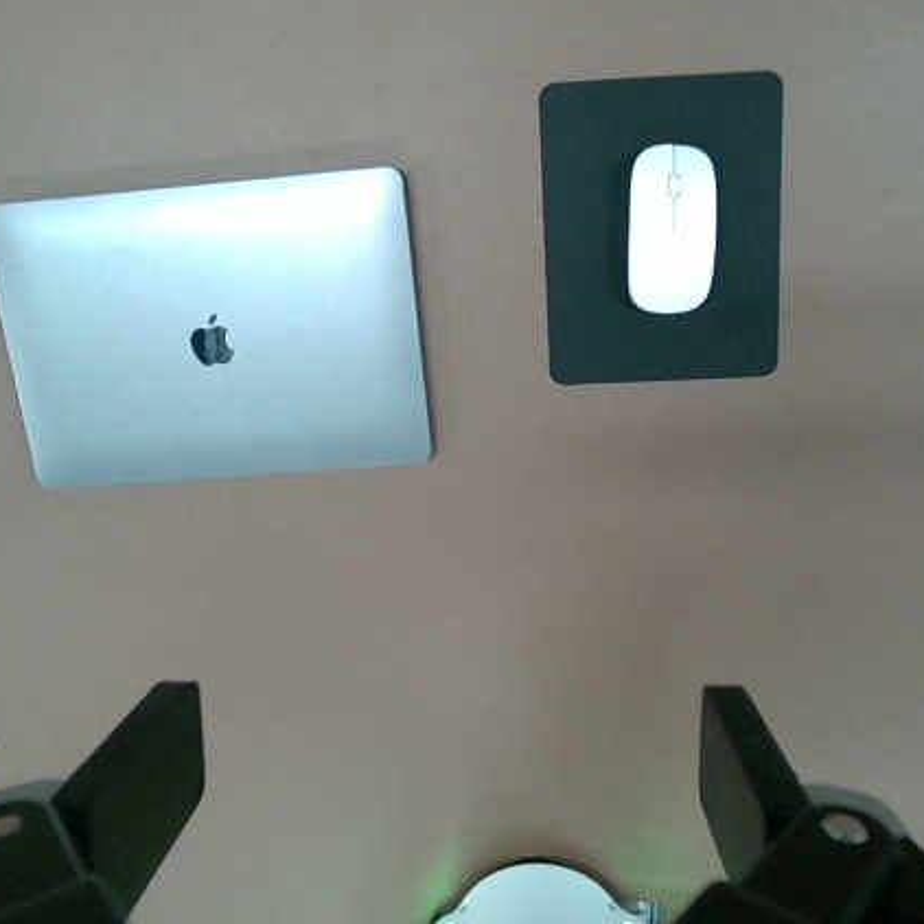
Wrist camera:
Q: If the arm must grab whichever item is horizontally nearer the left edge of the image, which does it take, the silver laptop or the mouse? Answer in JSON.
A: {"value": "the silver laptop"}
Q: Would it be wrong to call the silver laptop the smaller one compared with the mouse? Answer in JSON.
A: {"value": "yes"}
Q: If the column index for the mouse were accidentally copied from the silver laptop, would it be too large or too small, with columns numbered left to right? Answer in JSON.
A: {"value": "too small"}
Q: Which is safer from a crop that removes the top part of the photo, the silver laptop or the mouse? Answer in JSON.
A: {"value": "the silver laptop"}
Q: Compared with the silver laptop, does the mouse have more room between it and the photo's top edge? Answer in JSON.
A: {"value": "no"}
